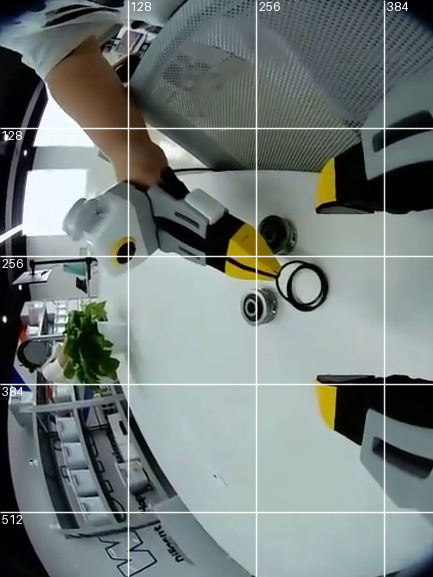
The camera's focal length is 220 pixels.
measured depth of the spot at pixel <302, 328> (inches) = 8.3
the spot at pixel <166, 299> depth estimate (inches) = 19.1
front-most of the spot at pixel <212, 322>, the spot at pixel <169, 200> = spot at pixel <169, 200>
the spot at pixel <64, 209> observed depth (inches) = 156.8
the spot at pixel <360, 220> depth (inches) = 6.0
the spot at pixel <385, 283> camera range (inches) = 5.5
